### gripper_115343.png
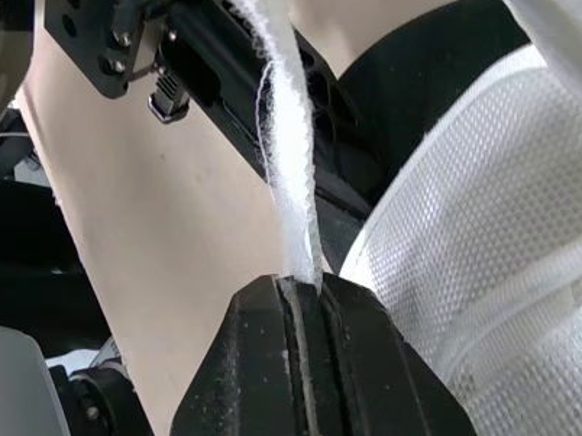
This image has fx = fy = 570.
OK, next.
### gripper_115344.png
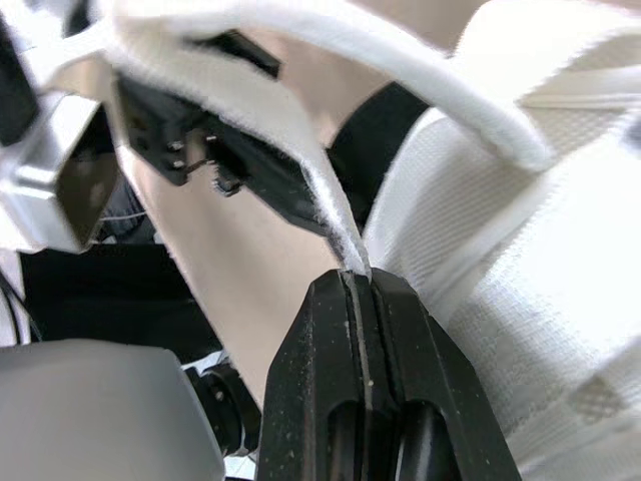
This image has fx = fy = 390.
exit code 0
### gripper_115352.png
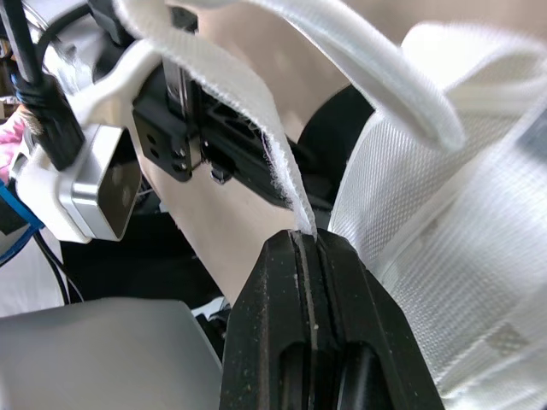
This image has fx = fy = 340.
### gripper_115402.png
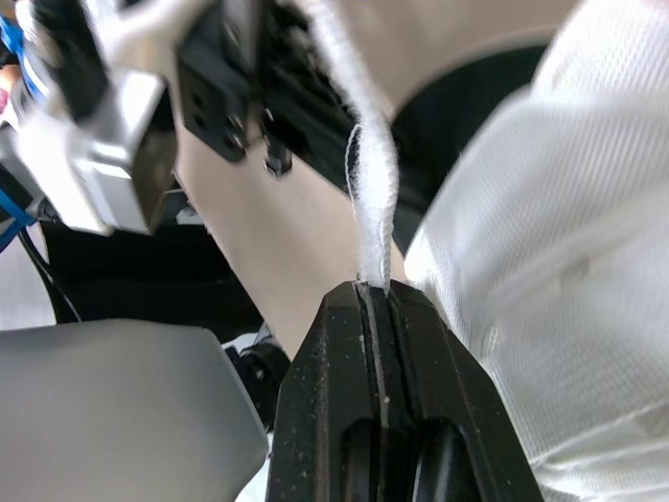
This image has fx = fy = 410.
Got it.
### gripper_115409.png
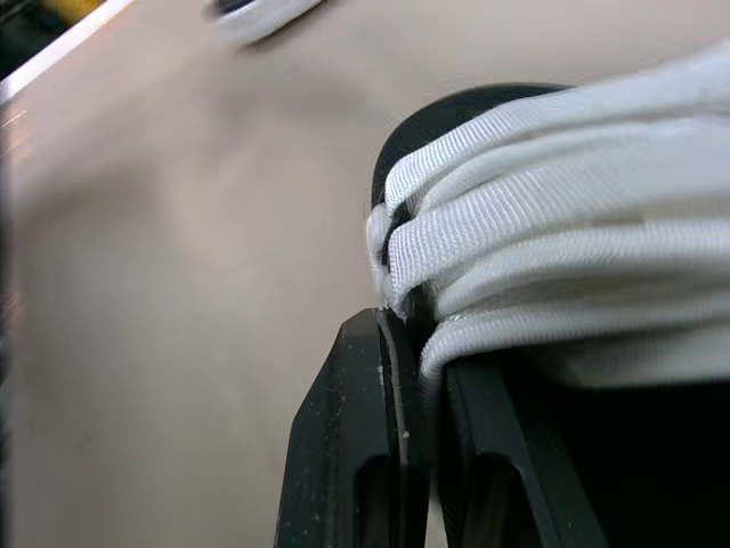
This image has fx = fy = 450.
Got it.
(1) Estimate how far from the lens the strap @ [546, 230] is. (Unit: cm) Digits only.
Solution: 6
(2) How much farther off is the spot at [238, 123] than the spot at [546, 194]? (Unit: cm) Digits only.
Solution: 22
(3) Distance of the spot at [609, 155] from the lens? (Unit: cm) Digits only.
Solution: 6
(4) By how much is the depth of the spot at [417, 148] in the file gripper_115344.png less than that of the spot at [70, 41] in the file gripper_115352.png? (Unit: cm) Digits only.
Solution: 6
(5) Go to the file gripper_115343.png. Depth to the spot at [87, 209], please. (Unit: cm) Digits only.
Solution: 29
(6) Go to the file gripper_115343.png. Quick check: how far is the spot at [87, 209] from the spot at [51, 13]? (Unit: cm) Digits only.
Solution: 16
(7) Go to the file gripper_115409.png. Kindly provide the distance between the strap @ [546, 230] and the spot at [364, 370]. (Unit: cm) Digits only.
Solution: 3
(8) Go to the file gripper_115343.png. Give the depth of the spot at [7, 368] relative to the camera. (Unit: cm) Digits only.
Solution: 28
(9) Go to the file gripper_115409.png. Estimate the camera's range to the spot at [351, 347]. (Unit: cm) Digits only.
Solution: 7
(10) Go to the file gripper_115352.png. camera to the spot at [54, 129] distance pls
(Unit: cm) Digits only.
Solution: 11
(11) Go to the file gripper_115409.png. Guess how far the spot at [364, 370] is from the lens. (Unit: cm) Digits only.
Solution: 6
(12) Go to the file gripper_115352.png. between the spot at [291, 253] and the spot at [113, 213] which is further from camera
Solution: spot at [113, 213]
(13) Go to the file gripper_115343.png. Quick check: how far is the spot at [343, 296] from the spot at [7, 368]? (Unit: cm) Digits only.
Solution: 26
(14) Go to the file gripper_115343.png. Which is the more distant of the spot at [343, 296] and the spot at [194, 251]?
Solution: spot at [194, 251]
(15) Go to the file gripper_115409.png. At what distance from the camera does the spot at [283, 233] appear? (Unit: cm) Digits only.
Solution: 21
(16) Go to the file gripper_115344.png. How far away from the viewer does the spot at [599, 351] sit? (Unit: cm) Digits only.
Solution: 6
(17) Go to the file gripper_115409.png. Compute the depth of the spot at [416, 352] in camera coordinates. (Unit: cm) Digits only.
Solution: 7
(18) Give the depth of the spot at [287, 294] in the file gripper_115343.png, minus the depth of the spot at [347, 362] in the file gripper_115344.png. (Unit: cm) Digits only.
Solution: 2
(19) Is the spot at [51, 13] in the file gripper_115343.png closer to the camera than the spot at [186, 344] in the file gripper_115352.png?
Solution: Yes.
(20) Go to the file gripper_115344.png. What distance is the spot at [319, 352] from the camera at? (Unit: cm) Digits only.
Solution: 6
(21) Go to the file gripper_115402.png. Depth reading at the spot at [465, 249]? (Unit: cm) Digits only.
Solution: 10
